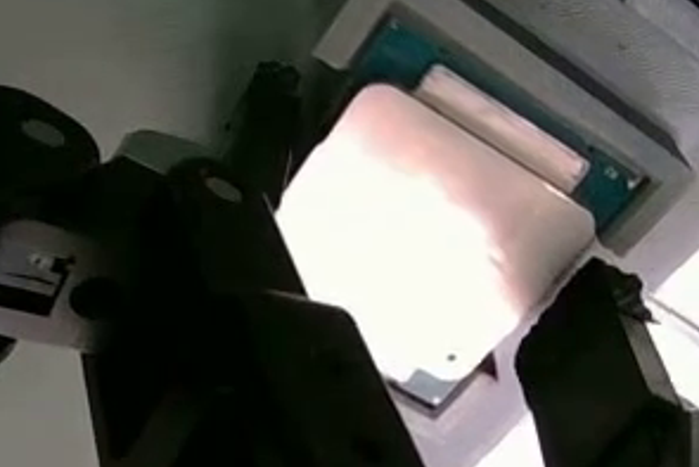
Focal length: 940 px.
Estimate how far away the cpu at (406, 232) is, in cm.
15.0
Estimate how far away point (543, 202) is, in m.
0.140
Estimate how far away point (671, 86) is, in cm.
14.4
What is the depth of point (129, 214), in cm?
10.7
